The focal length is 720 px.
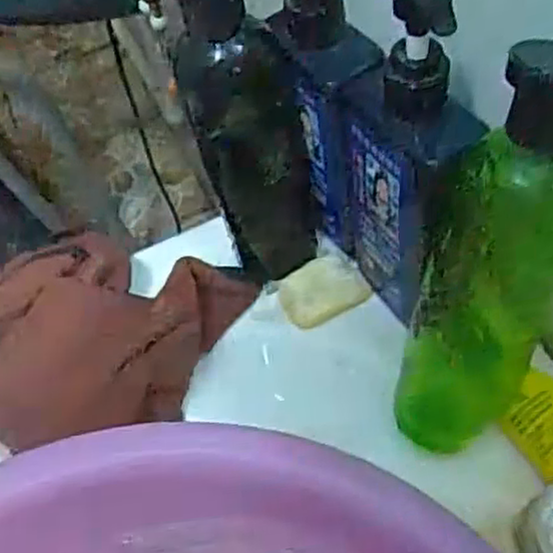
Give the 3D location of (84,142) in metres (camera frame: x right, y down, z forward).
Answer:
(-0.241, -0.168, 0.920)

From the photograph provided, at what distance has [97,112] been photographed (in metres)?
0.89

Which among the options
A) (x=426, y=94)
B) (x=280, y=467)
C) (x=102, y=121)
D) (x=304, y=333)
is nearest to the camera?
(x=426, y=94)

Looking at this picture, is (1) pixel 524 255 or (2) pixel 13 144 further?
(2) pixel 13 144

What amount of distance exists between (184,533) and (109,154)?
695 millimetres

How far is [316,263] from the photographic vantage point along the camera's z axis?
1.370 feet

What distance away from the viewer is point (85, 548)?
1.052 ft

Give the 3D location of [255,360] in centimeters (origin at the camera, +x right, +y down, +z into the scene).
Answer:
(-1.1, 4.6, 40.0)

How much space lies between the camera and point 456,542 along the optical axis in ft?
1.06

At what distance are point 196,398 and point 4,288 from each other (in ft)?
0.39

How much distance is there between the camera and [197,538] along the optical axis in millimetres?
329

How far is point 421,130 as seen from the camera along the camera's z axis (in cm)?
31.5

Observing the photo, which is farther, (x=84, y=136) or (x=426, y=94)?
(x=84, y=136)

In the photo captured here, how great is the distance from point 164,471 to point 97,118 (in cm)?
65.8

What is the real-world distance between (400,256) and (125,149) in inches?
25.44

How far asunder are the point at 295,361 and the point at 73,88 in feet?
1.90

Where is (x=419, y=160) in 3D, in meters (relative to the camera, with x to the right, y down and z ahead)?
(0.065, -0.052, 0.327)

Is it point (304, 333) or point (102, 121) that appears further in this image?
point (102, 121)

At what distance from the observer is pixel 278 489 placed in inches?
13.02

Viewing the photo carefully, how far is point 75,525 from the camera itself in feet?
1.04

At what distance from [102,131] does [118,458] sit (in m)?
0.66

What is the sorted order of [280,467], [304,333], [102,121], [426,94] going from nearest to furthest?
[426,94] < [280,467] < [304,333] < [102,121]

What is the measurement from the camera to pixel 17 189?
93.2 centimetres
